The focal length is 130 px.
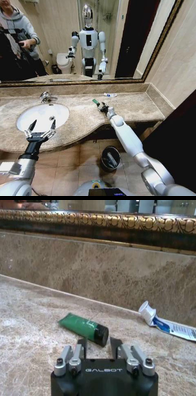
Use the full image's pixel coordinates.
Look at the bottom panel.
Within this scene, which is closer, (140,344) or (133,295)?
(140,344)

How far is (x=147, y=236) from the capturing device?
1.034 ft

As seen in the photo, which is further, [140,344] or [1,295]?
[1,295]

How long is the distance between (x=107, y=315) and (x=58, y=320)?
0.381 feet

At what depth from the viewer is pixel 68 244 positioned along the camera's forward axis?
0.386m

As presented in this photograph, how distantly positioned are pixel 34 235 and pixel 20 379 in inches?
14.56

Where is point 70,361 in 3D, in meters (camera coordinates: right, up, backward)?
(-0.027, -0.046, -0.128)

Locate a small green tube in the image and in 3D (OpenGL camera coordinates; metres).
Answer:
(81, 326), at (-0.030, -0.038, -0.239)

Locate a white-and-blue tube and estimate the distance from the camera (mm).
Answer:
[177, 327], 311 mm

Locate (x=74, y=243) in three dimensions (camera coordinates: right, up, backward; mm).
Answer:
(-69, 117, -380)

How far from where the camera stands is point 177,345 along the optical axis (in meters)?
0.256

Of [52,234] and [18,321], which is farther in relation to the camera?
[52,234]

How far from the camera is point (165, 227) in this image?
0.293 metres

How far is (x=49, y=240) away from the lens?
1.328ft

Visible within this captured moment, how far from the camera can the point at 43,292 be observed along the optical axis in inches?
15.81

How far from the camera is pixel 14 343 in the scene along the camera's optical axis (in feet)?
0.677

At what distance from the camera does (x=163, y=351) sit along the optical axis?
9.29 inches

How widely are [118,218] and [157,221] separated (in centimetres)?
8.5

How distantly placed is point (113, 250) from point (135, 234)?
5.9 centimetres
